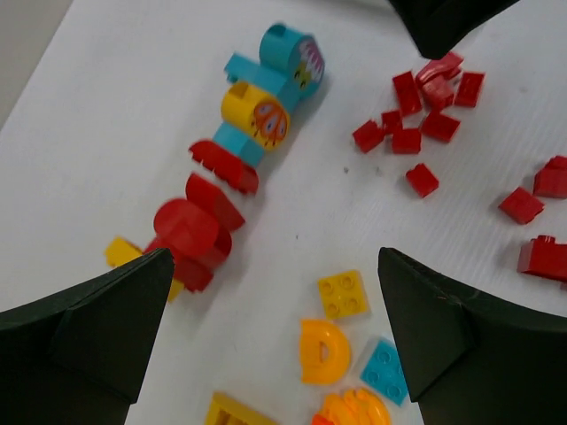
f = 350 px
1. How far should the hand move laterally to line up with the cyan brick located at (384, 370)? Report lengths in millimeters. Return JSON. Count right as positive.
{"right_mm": 73}
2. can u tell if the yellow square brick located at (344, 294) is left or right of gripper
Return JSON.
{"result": "right"}
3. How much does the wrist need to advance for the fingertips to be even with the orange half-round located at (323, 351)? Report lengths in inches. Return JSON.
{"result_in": 0.3}
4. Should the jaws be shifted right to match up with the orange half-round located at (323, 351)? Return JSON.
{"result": true}
